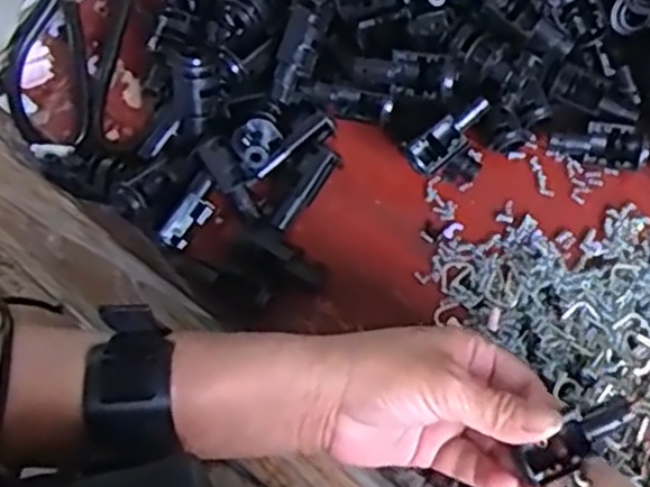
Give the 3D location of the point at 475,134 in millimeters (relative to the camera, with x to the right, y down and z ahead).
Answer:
(84, -61, 432)

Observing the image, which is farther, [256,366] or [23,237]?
[23,237]

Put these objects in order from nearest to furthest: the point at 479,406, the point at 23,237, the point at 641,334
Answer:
the point at 479,406, the point at 641,334, the point at 23,237

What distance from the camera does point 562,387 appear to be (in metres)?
0.409

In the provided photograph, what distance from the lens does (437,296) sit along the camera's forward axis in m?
0.435

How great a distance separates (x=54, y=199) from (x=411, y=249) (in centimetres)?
20.5

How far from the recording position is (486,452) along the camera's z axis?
0.366 meters

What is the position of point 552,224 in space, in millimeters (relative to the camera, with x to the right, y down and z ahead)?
(129, -11, 437)

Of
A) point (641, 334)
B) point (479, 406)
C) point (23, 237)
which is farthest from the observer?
point (23, 237)

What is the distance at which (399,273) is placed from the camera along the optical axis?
1.439 feet

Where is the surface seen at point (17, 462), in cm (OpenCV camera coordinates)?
(-12.6, 9.0, 34.3)

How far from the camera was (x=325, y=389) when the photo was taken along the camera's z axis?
341 millimetres

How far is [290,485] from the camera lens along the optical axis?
409mm

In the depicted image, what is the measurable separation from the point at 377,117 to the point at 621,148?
141 mm

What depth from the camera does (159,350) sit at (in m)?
0.347

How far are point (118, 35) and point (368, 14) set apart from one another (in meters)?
0.160

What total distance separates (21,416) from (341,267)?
0.580 ft

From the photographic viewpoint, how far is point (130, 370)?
34.3 centimetres

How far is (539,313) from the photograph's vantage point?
1.388 feet

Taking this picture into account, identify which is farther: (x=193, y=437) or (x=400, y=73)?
(x=400, y=73)

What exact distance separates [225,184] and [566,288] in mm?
196

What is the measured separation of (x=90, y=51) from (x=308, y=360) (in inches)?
10.26

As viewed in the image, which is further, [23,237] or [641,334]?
[23,237]
